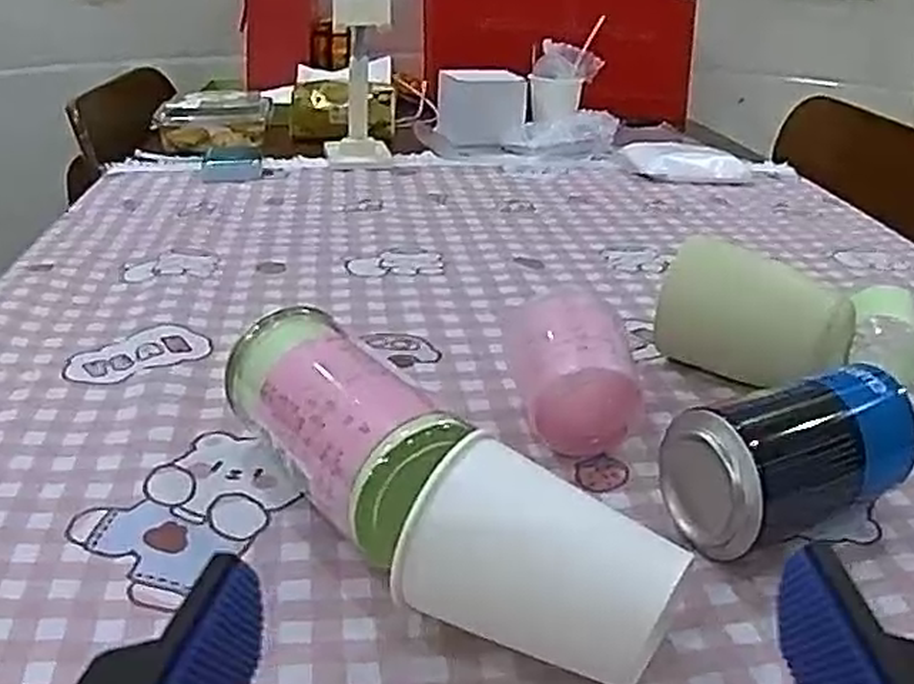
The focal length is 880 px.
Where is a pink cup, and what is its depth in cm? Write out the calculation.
Location: (566, 342)
Edge pixels: (519, 391), (630, 354)
Apparent span = √((630 - 519)² + (391 - 354)²) = 117 px
Physical span ≈ 5.7 cm
Depth = focal length × physical span / apparent span = 880 × 5.7 / 117 = 42.9 cm
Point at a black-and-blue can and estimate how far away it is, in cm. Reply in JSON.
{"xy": [789, 459], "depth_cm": 33.8}
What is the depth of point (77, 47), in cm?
132.5
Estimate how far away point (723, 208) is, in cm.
88.6
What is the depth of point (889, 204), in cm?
104.7
